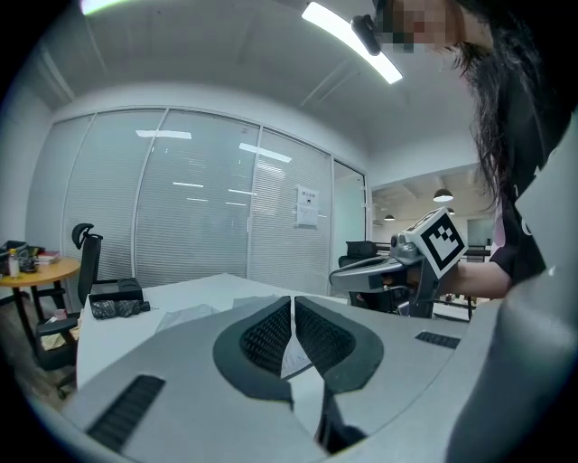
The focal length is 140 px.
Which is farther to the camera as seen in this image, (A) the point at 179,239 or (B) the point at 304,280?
(B) the point at 304,280

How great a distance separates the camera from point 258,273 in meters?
1.34

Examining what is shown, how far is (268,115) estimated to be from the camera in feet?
4.67

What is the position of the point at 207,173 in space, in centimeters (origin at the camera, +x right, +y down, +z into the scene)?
(-77.4, -54.0, 111.3)

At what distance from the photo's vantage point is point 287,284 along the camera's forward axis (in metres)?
1.50

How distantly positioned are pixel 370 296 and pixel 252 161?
4.942 feet

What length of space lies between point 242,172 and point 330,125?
6.011ft

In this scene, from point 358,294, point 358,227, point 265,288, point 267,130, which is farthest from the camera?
point 358,227

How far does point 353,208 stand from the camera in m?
2.20

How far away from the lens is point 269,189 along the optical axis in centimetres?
142.1

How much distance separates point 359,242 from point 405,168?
6.012 ft

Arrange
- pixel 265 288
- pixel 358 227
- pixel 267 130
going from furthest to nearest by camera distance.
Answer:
pixel 358 227, pixel 267 130, pixel 265 288

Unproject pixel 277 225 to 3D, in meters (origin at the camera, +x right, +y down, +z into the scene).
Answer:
(-0.131, -0.055, 1.463)

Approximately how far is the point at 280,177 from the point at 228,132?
755mm

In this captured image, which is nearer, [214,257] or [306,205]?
[214,257]

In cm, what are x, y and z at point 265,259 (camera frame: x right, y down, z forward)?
(-25.6, 29.3, 138.3)

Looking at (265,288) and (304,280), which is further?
(304,280)

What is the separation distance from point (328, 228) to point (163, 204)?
6.142 feet

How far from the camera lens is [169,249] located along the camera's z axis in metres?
0.96

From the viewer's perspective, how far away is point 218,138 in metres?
1.15

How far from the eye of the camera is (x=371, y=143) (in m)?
2.35

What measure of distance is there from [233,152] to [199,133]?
0.42m

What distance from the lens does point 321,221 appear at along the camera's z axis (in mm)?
1772
